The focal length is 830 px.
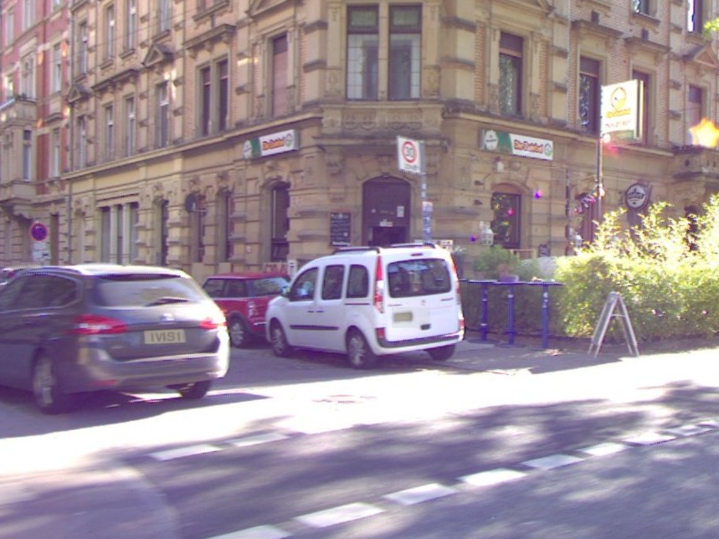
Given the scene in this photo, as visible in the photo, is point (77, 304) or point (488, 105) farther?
point (488, 105)

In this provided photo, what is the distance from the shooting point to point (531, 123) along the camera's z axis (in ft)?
70.0

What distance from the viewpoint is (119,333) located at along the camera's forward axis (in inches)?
314

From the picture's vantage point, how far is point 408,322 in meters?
12.5

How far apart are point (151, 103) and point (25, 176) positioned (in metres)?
13.7

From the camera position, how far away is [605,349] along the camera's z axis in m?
14.2

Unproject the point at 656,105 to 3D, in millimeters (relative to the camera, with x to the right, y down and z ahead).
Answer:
(9183, -4856, 25378)

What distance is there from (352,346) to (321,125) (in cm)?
840

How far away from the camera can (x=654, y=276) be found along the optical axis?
50.7 ft

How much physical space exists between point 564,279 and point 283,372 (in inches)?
234

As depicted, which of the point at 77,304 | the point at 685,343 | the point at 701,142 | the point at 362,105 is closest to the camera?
the point at 77,304

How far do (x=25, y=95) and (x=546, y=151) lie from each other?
28519mm

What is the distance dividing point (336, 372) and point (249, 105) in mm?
13559

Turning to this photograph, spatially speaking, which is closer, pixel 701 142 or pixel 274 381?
pixel 274 381

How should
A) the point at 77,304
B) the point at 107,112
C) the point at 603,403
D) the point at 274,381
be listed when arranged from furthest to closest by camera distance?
the point at 107,112
the point at 274,381
the point at 603,403
the point at 77,304

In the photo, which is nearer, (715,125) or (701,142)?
(701,142)

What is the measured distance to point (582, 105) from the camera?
25.2 m

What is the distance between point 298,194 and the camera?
21280 mm

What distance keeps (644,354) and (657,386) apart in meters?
3.36

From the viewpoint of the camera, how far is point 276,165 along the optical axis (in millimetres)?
22075

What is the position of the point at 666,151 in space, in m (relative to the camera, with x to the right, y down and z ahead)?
(9.56, -3.52, 25.50)

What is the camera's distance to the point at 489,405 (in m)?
8.41

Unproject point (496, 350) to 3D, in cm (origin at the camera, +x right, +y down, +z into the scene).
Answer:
(236, 134, 1412)
